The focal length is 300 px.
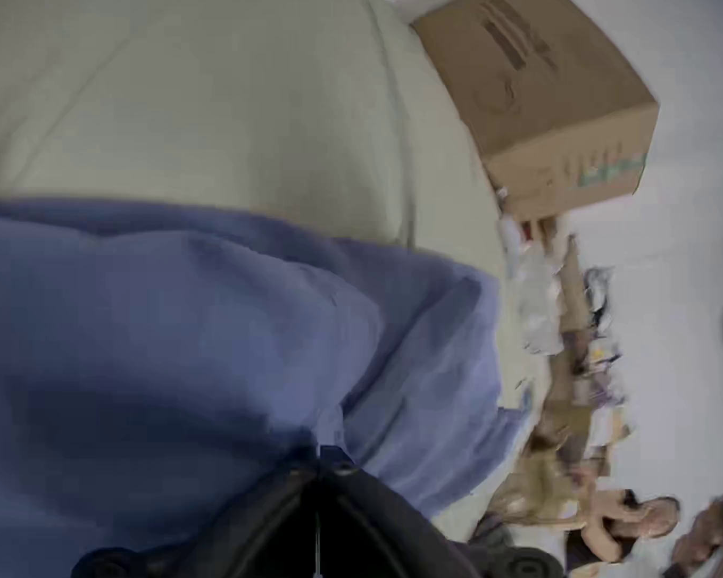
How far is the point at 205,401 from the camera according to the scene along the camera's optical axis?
0.236 ft

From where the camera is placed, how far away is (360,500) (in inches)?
2.54

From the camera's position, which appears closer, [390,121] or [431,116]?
[390,121]

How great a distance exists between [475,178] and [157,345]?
53.1 cm

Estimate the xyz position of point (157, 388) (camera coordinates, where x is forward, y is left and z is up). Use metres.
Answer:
(0.063, 0.053, -0.025)

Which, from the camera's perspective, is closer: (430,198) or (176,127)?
(176,127)

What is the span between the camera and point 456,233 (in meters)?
0.29

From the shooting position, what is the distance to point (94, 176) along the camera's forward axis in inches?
2.39

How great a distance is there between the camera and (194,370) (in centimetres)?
7.0

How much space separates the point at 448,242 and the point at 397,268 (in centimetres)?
13.8

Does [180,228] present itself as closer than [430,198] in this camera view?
Yes

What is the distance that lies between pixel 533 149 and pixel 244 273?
0.73 metres

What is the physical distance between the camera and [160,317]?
6.6 cm

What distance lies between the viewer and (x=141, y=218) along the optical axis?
7.3 centimetres

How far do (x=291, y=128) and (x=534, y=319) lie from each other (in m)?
0.61

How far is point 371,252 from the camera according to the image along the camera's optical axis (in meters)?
0.15

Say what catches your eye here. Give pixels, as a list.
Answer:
- shirt (93, 356)

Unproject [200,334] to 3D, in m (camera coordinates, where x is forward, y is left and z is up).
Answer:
(0.073, 0.043, -0.012)
